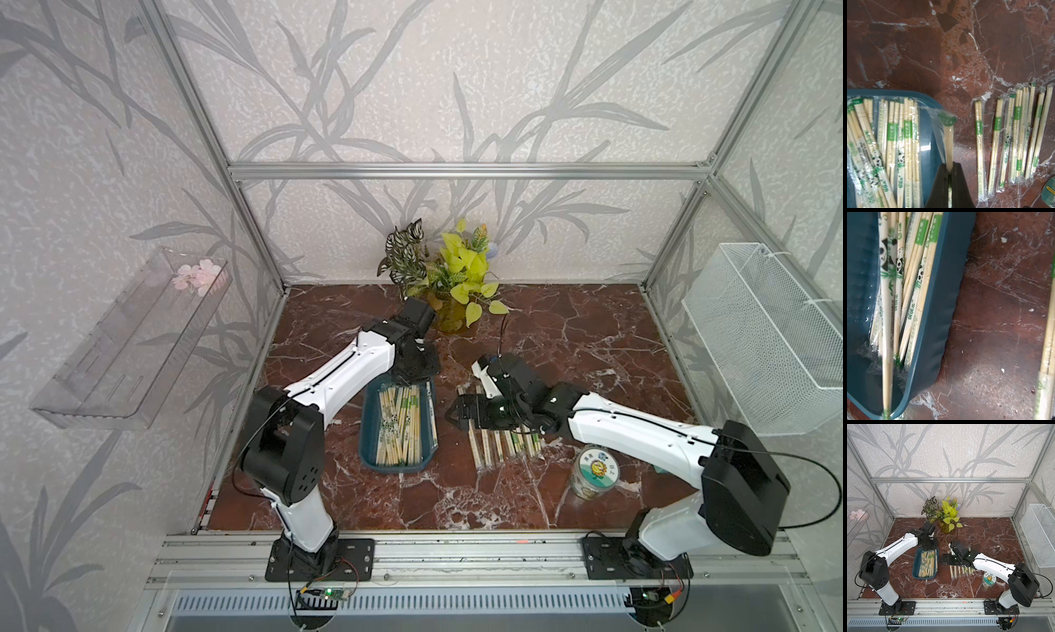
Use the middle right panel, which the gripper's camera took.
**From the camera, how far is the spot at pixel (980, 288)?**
21 centimeters.

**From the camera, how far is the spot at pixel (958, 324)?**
23 centimeters.

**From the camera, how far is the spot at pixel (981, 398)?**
22 centimeters.

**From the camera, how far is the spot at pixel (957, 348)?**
23 centimeters.

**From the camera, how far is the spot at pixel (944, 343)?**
22 centimeters.

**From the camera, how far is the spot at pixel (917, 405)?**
26 centimeters.

